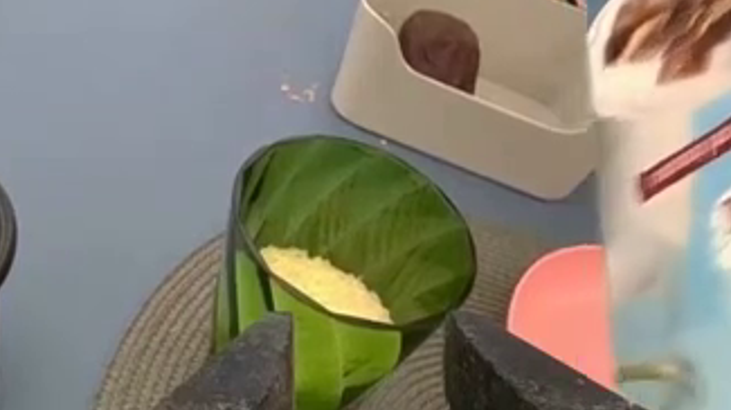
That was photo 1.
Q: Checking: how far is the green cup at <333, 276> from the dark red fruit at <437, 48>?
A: 231 millimetres
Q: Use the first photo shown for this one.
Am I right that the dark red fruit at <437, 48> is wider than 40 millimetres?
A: yes
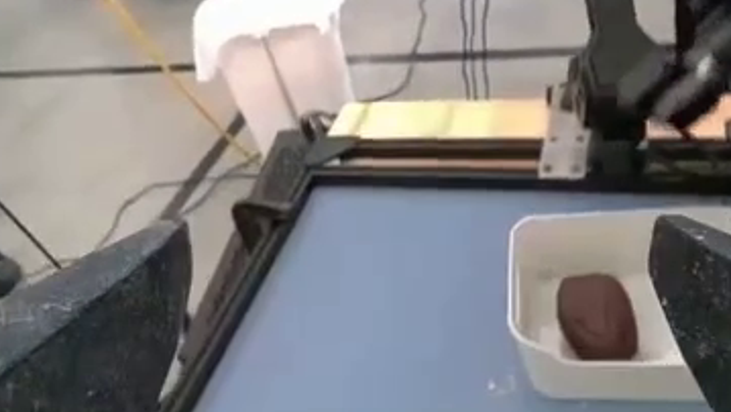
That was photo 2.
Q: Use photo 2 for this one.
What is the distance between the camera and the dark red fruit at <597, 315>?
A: 520 millimetres
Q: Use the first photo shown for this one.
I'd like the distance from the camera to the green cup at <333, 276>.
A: 314 millimetres
